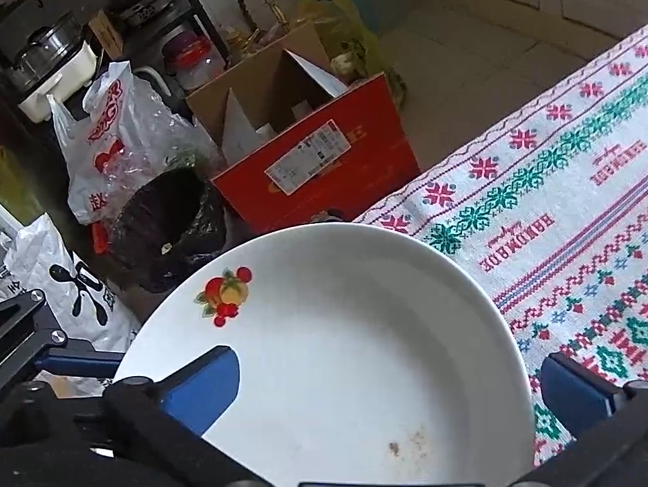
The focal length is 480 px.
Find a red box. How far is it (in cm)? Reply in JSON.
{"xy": [270, 84], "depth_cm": 93.3}
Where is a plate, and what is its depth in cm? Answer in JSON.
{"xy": [381, 366], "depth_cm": 17.3}
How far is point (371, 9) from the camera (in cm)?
144.1
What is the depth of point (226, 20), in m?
1.412
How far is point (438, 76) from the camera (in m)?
1.272
